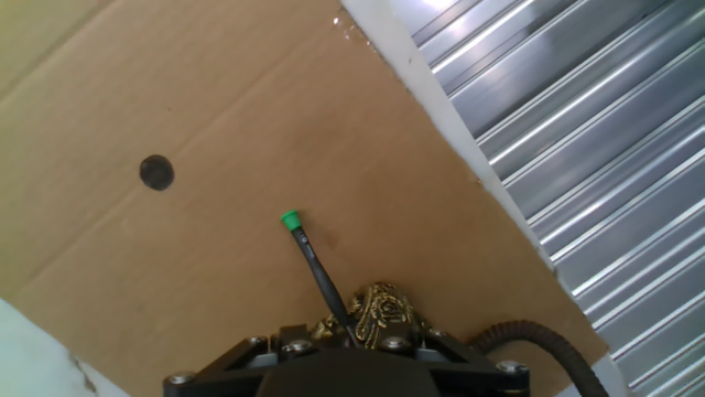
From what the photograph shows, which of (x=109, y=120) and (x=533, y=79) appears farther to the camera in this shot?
(x=533, y=79)

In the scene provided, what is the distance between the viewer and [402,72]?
1.079 ft

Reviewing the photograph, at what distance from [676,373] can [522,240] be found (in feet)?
0.715

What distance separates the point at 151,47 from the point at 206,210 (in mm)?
105

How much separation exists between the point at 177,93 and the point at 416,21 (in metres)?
0.158

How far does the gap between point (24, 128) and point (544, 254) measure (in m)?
0.366

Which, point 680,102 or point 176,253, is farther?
point 680,102

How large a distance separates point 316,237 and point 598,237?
224mm

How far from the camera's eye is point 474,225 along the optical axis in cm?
36.4

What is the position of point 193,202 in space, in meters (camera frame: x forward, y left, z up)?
(0.326, 0.106, -0.005)

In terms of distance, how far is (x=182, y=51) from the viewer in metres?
0.300

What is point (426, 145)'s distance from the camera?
1.120 feet

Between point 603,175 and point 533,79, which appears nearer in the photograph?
point 533,79

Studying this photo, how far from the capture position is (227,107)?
1.025 feet

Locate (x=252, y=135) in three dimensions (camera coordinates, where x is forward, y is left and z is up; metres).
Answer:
(0.320, 0.066, 0.038)

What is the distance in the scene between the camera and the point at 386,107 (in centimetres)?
33.0

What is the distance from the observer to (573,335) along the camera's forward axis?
410 mm

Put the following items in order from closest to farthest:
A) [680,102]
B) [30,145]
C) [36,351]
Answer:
[30,145] → [36,351] → [680,102]

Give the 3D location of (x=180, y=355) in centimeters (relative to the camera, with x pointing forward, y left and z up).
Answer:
(35.6, 12.5, -11.5)

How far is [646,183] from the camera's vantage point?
38.7cm

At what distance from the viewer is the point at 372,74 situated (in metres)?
0.322

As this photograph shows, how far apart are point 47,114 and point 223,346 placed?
190 millimetres

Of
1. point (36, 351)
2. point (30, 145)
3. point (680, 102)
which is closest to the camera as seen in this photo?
point (30, 145)
